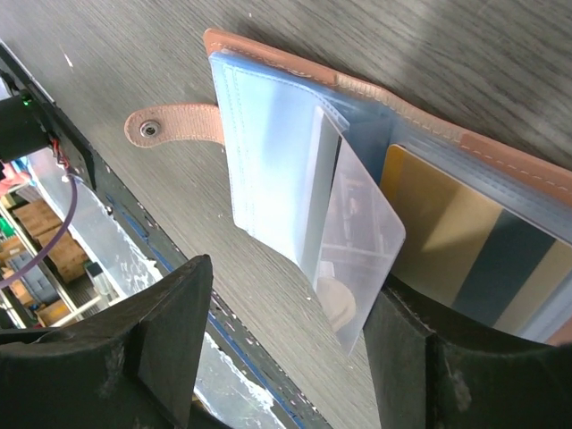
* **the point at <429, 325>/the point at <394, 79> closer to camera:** point at <429, 325>
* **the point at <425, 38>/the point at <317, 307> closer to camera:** point at <425, 38>
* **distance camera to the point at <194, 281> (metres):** 0.123
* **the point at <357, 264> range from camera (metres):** 0.117
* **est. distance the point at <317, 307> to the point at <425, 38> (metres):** 0.155
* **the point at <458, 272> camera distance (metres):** 0.105
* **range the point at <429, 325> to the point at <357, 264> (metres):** 0.038
